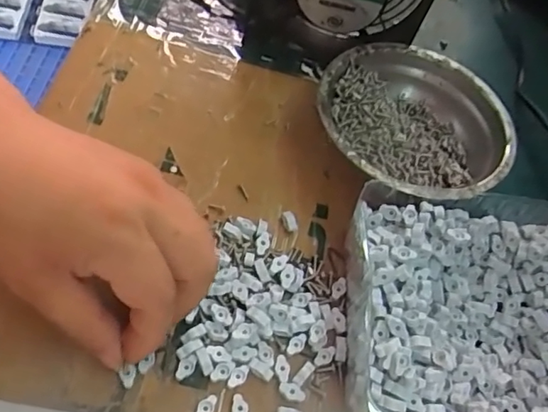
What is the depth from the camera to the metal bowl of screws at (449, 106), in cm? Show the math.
Edge pixels: (321, 120), (512, 120)
Real span across the line of sight ≈ 12.3 cm
Span in pixels = 512 - 321 = 191 px
Focal length ≈ 540 px
Distance from the camera = focal length * real span / span in pixels = 540 * 12.3 / 191 = 34.8 cm
